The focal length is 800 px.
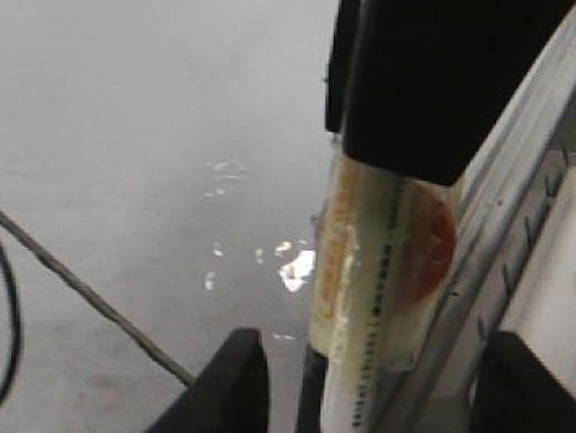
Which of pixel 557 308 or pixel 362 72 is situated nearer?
pixel 362 72

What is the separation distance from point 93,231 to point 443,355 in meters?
0.11

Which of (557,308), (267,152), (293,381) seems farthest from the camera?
(557,308)

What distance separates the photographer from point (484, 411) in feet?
0.35

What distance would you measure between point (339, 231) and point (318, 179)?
12.4 cm

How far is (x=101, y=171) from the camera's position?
0.24m

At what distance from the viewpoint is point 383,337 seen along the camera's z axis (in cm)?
15.4

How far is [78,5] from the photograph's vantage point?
0.876ft

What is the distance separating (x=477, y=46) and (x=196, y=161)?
0.15 m

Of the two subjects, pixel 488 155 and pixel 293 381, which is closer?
pixel 293 381

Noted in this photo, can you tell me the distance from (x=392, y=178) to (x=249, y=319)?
0.357 feet

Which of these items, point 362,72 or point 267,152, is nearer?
point 362,72

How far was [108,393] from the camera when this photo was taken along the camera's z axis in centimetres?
21.6

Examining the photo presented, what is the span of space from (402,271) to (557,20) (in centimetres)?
5.8

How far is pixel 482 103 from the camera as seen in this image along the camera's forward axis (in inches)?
5.03

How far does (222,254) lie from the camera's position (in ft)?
0.81

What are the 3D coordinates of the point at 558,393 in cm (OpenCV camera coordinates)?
(3.2, 2.1, 9.3)

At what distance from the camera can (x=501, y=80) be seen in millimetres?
125

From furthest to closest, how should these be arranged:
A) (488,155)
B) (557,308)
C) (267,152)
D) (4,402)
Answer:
(557,308), (488,155), (267,152), (4,402)

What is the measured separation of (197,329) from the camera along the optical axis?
0.762 ft

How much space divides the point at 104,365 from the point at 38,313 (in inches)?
0.86

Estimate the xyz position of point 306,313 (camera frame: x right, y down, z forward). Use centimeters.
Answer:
(0.6, 2.9, 24.7)

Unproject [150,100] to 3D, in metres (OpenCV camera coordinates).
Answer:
(-0.044, -0.037, 0.261)
